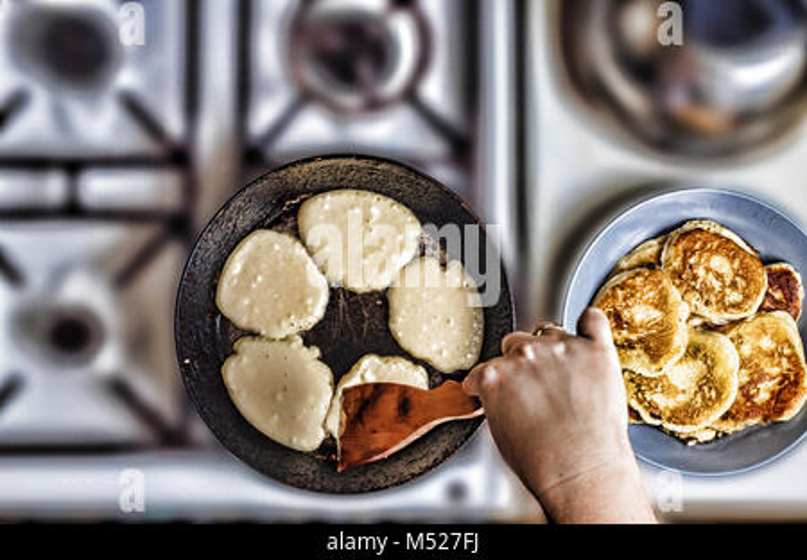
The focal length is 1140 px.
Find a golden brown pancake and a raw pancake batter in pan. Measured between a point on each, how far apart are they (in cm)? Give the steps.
Golden brown pancake: pixel (689, 386), depth ≈ 80.2 cm
Raw pancake batter in pan: pixel (280, 390), depth ≈ 82.8 cm
Offset across the image ≈ 29.0 cm
Depth offset = 82.8 - 80.2 = 2.6 cm
Straight-line distance = √(offset across the image² + depth offset²) = √(29.0² + 2.6²) = 29.1 cm
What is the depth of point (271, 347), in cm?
83.2
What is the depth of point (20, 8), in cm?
82.7
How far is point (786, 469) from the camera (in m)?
0.847
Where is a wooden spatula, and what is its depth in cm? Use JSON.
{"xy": [395, 417], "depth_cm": 78.1}
